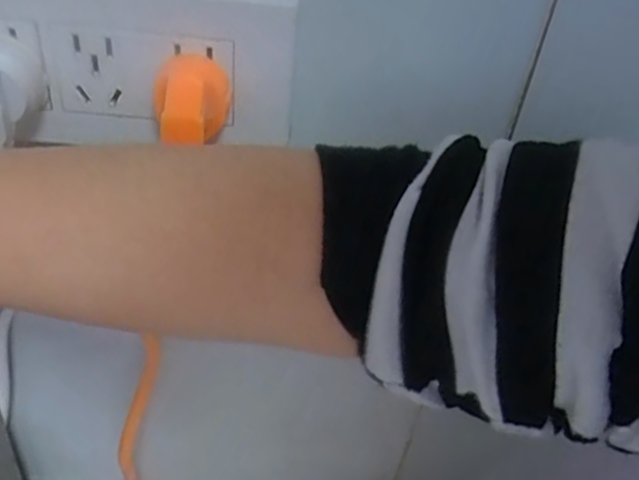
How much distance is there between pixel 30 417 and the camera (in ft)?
1.56

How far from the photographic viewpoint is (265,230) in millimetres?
182

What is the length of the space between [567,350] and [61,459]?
43.9 centimetres

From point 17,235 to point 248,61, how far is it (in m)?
0.12

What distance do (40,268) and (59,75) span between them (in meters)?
0.11

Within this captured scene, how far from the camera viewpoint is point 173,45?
0.25 meters

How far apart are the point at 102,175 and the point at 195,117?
6.6 centimetres

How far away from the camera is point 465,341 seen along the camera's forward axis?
175mm

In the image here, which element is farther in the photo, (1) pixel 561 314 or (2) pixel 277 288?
(2) pixel 277 288

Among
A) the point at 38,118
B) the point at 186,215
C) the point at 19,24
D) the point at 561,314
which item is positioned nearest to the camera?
the point at 561,314

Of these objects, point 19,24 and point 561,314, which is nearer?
point 561,314

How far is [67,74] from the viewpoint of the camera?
0.26 metres

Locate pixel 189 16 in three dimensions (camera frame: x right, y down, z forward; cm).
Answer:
(-5.0, -8.6, 24.4)

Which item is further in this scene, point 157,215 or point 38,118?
point 38,118

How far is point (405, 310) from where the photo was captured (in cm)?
18.3

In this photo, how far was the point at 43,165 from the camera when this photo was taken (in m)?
0.19

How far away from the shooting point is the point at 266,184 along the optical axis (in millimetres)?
186

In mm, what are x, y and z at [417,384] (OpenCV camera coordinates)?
(29, 43, 191)

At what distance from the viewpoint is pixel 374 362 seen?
0.19 meters

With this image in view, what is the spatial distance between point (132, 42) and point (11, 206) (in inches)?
3.86

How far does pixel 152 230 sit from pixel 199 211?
0.01 metres

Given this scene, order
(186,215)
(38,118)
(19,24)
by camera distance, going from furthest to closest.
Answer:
(38,118) > (19,24) > (186,215)

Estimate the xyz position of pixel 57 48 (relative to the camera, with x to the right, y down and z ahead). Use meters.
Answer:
(-0.105, -0.076, 0.255)
